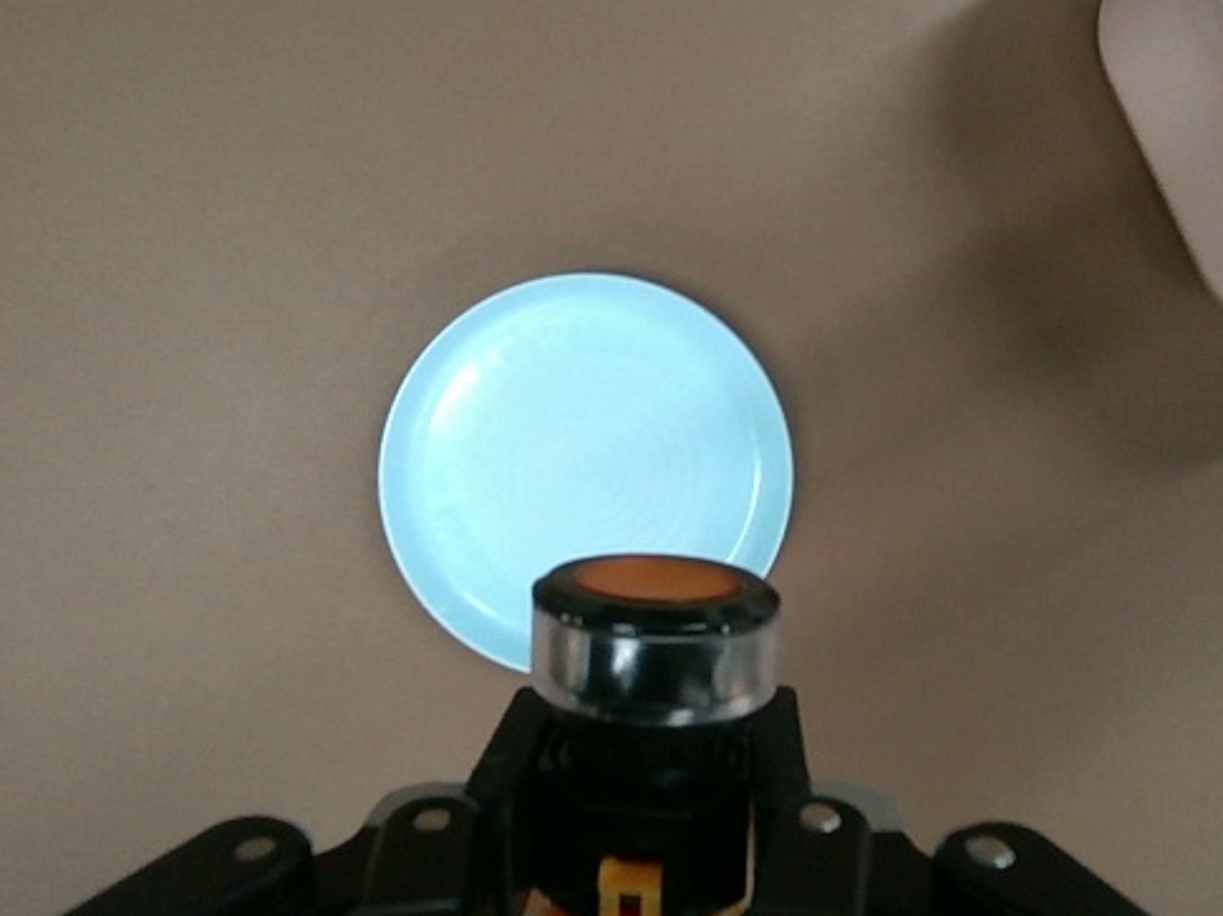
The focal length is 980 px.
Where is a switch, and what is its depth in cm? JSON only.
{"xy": [651, 637], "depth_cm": 12.7}
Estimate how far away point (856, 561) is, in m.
0.477
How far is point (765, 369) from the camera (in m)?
0.462
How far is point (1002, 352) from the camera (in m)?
0.475
